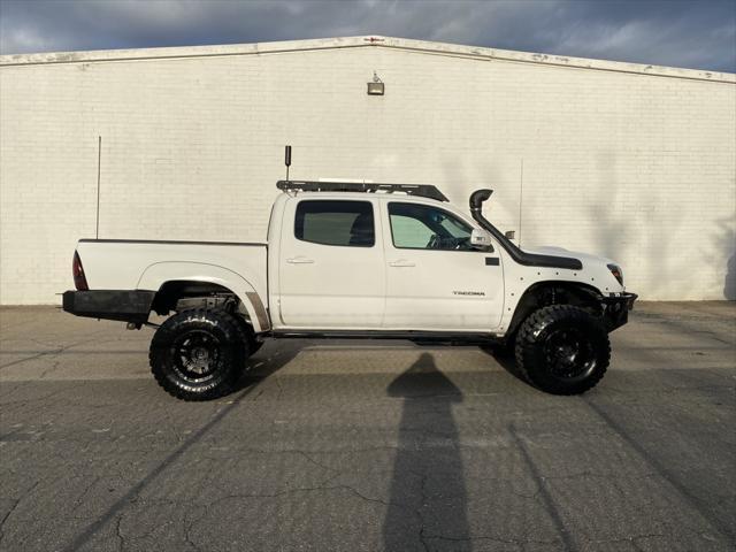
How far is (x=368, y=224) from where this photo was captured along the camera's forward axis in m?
5.54

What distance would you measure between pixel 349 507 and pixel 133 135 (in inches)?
410

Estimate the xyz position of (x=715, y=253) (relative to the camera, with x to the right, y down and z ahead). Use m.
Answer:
(8.12, -0.52, 12.75)

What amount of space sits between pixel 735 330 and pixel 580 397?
567cm

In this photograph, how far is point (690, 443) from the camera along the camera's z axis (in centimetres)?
431

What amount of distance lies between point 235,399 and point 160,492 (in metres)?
1.96

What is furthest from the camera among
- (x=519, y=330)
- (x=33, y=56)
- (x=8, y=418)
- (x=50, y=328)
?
(x=33, y=56)

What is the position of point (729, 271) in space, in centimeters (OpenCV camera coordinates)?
(852, -9, 1287)

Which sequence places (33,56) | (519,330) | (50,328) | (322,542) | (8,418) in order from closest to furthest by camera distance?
(322,542)
(8,418)
(519,330)
(50,328)
(33,56)

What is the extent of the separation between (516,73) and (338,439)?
33.5 ft

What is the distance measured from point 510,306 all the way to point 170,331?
3341mm

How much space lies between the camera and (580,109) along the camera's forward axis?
12.2 m

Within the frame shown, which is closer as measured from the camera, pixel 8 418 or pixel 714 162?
pixel 8 418

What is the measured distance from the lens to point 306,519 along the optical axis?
10.2 feet

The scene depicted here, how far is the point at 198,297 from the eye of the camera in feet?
18.8

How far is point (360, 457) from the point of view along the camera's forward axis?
3.99 metres

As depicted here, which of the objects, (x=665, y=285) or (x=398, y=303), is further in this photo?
(x=665, y=285)

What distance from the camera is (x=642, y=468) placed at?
3.83m

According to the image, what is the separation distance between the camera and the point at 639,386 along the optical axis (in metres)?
5.89

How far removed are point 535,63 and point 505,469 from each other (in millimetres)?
10531

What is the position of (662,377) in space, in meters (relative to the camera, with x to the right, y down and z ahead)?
(3.40, 1.17, 6.30)

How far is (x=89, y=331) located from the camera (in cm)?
889

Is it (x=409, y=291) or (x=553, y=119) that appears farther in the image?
(x=553, y=119)
